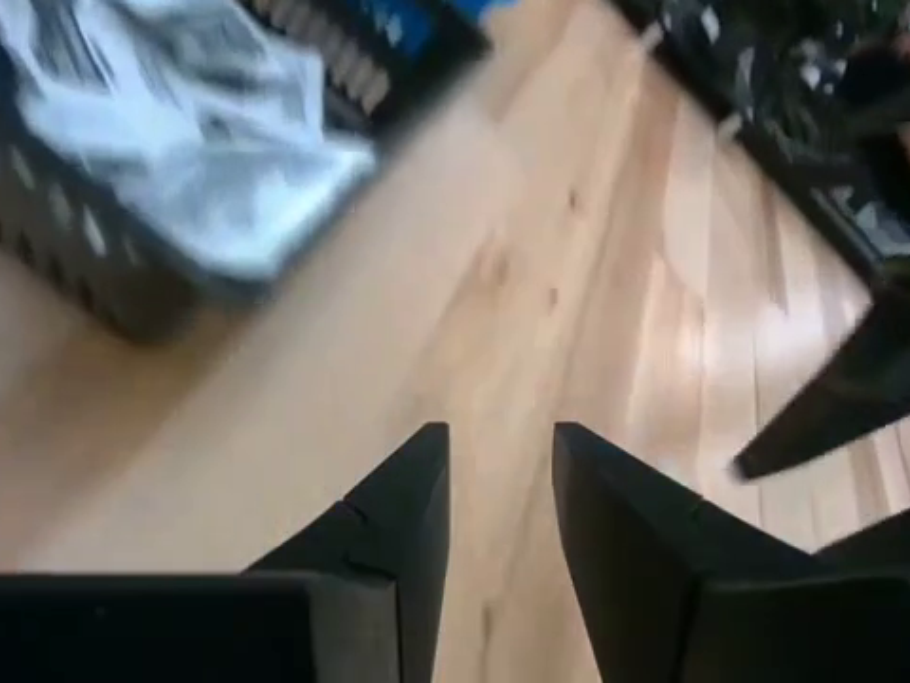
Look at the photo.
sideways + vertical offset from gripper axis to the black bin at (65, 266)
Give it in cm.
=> Left: 8.6 centimeters, then up: 2.9 centimeters.
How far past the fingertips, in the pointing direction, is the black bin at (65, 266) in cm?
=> 2.2 centimeters.
